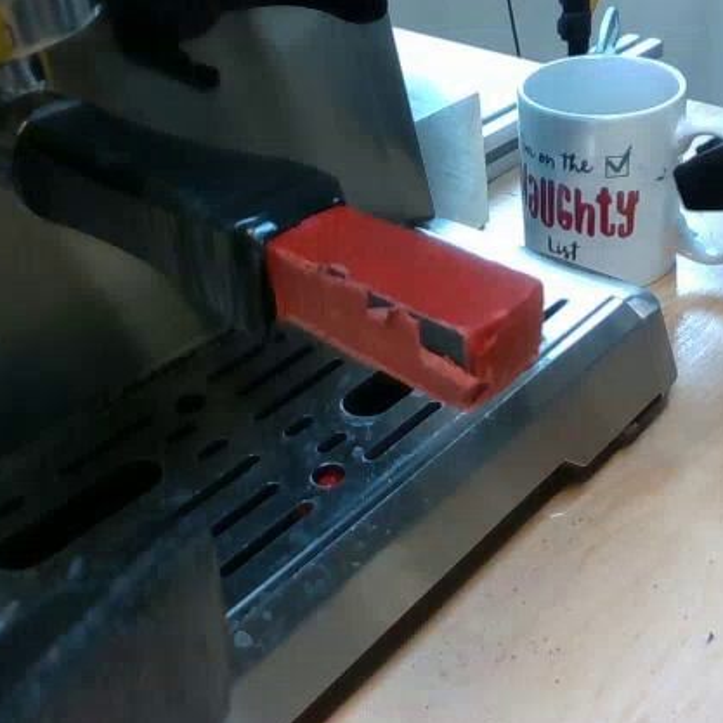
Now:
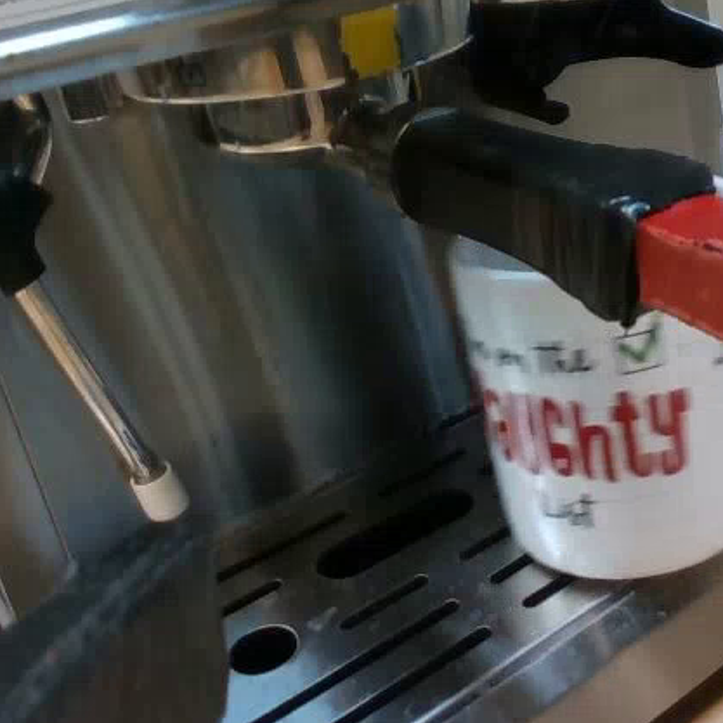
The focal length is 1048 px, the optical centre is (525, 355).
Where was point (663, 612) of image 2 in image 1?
[358, 562]
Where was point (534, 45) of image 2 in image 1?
[179, 4]
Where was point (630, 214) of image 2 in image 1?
[256, 236]
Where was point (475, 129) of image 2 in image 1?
[101, 130]
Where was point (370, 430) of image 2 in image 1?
[45, 406]
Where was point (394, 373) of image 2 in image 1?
[66, 344]
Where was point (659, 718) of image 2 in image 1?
[365, 655]
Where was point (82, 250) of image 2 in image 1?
out of view
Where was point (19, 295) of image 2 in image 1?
out of view
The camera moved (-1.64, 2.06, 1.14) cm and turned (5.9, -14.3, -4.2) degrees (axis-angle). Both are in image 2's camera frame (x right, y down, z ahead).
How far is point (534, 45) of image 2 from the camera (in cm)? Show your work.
Match in image 1: (179, 4)
Lens distortion: small
Without the rotation = (179, 4) rotated by (-5.9, 14.3, 4.2) degrees = (478, 120)
Disparity in y = 120 − 45 = 75 px
Pixels from centre = 120 − 355 = -235 px
Depth = (focal length × move down − pixels from centre × move ahead) / disparity = (1048 × 2.06 − (-235) × 1.14) / 75 = (2158.88 − (-267.9)) / 75 = 2426.78 / 75 = 32.4 cm
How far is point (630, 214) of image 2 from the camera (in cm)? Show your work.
Match in image 1: (256, 236)
Lens distortion: small
Without the rotation = (256, 236) rotated by (-5.9, 14.3, 4.2) degrees = (529, 338)
Disparity in y = 338 − 214 = 124 px
Pixels from centre = 338 − 355 = -17 px
Depth = (focal length × move down − pixels from centre × move ahead) / disparity = (1048 × 2.06 − (-17) × 1.14) / 124 = (2158.88 − (-19.38)) / 124 = 2178.26 / 124 = 17.6 cm
